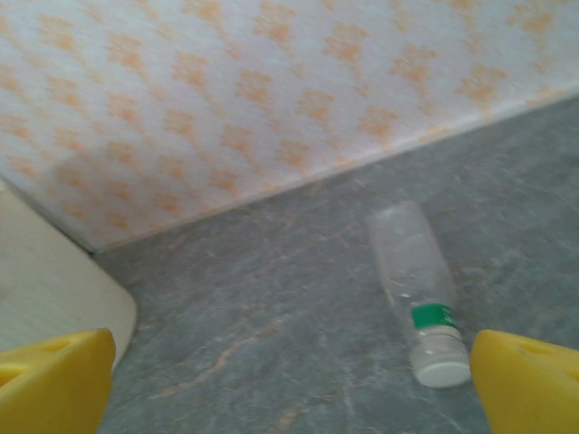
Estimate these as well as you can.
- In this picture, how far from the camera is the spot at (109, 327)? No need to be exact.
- I'd say 0.47 m.
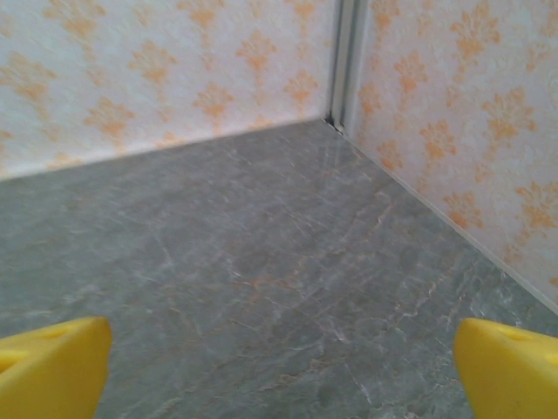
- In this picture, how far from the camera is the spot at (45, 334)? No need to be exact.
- I'd say 0.08 m.
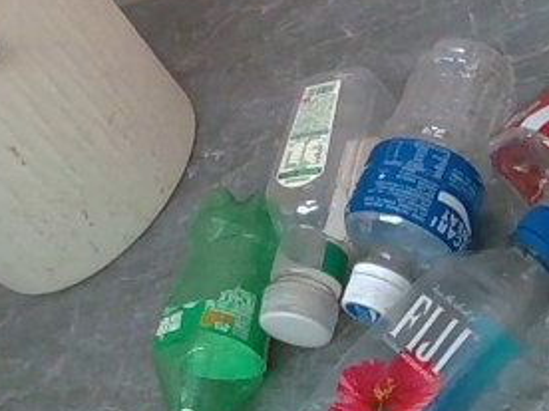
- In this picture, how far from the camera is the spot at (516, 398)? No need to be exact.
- I'd say 0.31 m.
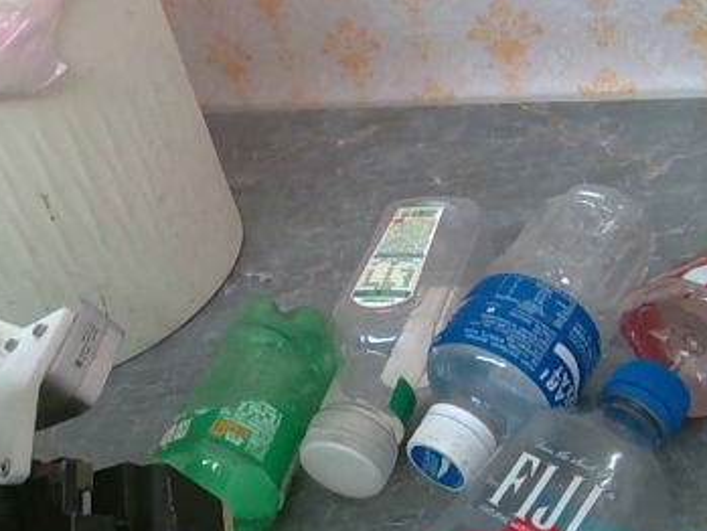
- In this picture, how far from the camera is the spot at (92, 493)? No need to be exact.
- I'd say 0.26 m.
